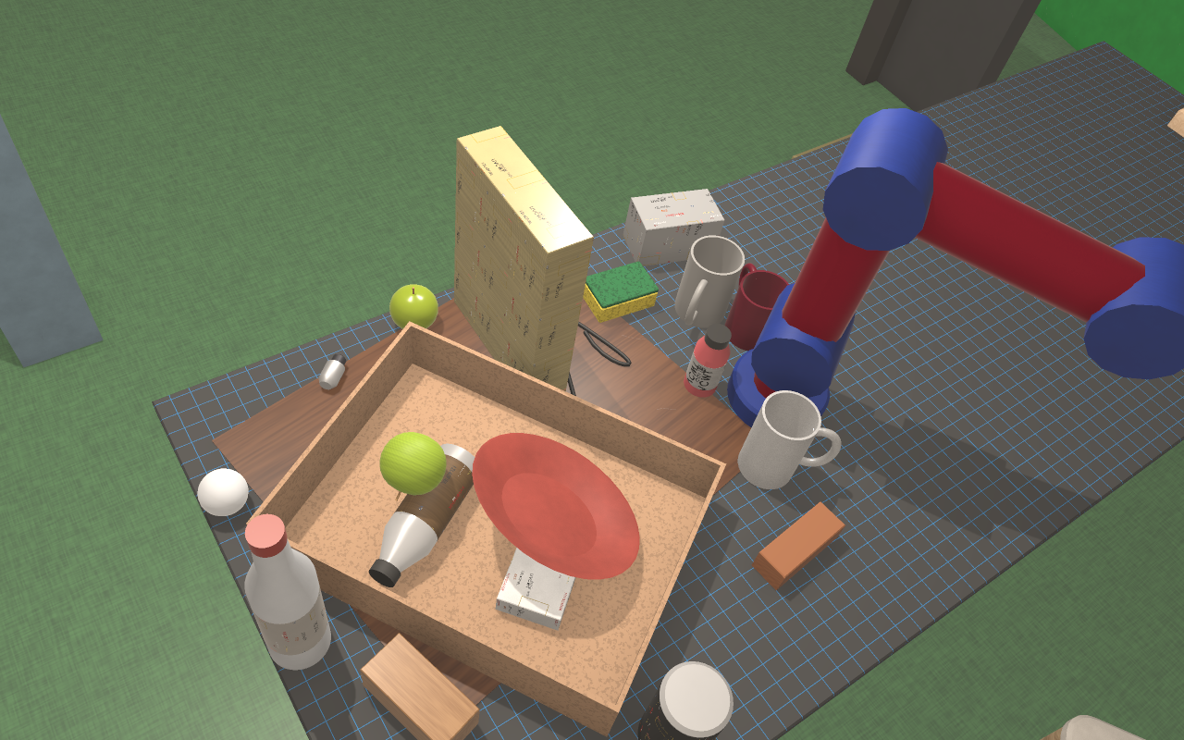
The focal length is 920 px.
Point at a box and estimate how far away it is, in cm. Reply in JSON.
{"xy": [535, 591], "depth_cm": 93.9}
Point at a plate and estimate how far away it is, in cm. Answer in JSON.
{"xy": [556, 506], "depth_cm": 99.9}
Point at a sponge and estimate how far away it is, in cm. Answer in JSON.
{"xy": [620, 291], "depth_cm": 120.2}
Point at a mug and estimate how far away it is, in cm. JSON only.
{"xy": [748, 313], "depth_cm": 116.8}
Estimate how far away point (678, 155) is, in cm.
290.0
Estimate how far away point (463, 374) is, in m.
1.096
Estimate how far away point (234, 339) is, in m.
2.248
